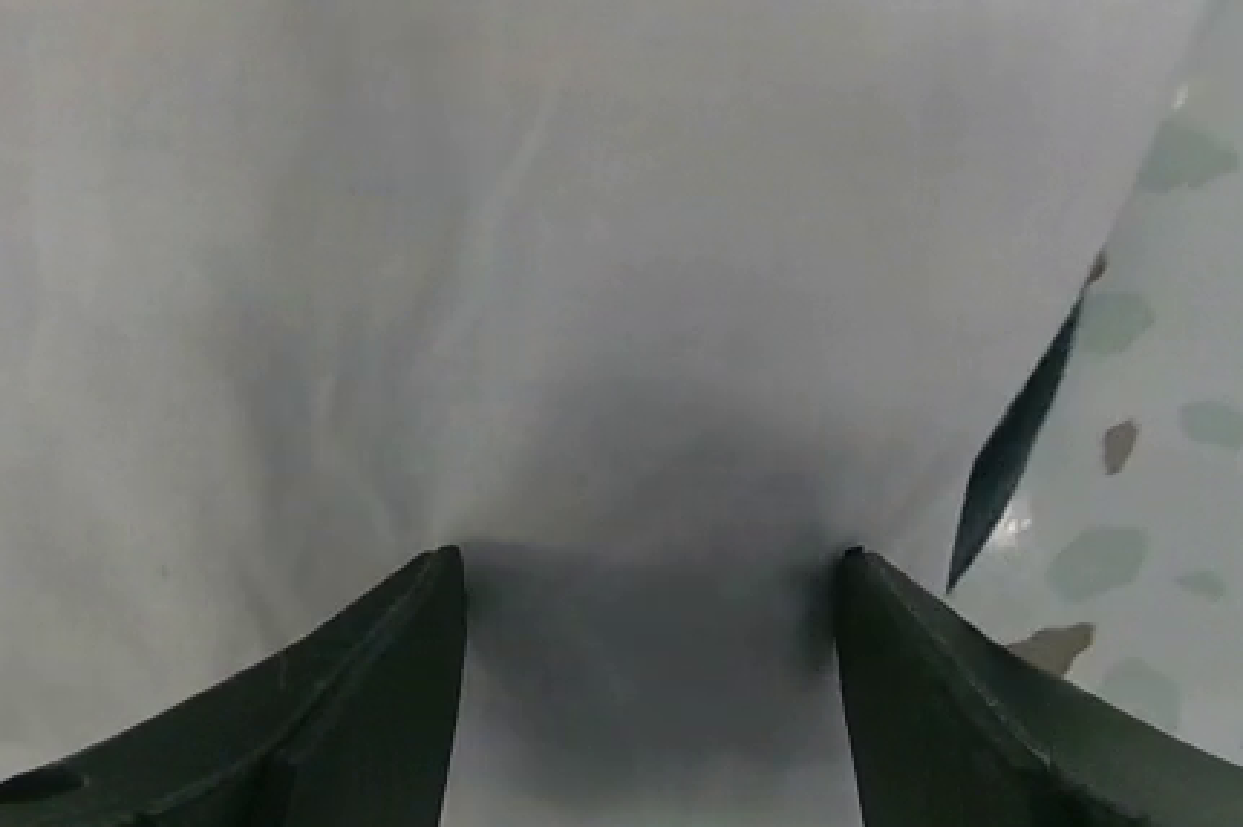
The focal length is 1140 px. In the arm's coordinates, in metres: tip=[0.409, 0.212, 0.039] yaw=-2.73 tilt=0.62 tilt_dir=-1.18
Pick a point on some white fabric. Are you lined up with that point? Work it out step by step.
White fabric: pixel (284, 159)
Going straight down, the gripper lands at: (646, 543)
Error right in the picture ~ -0.048 m
Error up in the picture ~ 0.054 m
Picture right, in the arm's axes = (cos(yaw), sin(yaw)) = (cos(-2.73), sin(-2.73)) = (-0.916, -0.400)
Picture up, in the arm's axes = (-sin(yaw), cos(yaw)) = (0.400, -0.916)
Move = error right * picture right + error up * picture up = -0.048 * (-0.916, -0.400) + 0.054 * (0.400, -0.916) = (0.066, -0.030) m
Goal = tip + move = (0.409, 0.212) + (0.066, -0.030) = (0.475, 0.182) m
Length of the move = sqrt(0.066**2 + (-0.030)**2) = 0.072 m
Lined up (within 0.02 m)? 0.072 >= 0.02, so no
